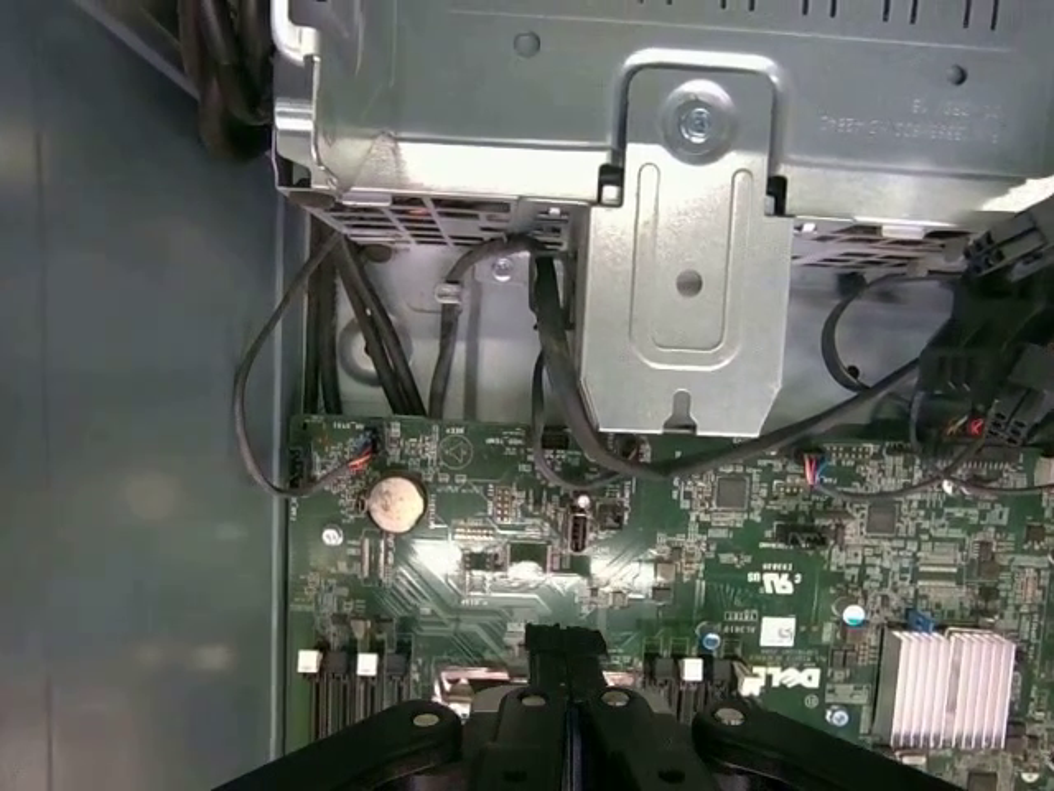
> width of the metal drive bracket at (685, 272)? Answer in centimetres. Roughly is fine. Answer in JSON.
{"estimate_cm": 5}
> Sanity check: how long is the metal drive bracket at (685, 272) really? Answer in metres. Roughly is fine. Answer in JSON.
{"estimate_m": 0.08}
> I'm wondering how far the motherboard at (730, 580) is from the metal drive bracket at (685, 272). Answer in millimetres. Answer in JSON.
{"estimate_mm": 141}
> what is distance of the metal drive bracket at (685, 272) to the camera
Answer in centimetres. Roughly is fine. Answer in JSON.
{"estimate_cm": 15}
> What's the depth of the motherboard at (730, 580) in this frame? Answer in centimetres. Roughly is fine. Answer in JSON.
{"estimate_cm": 25}
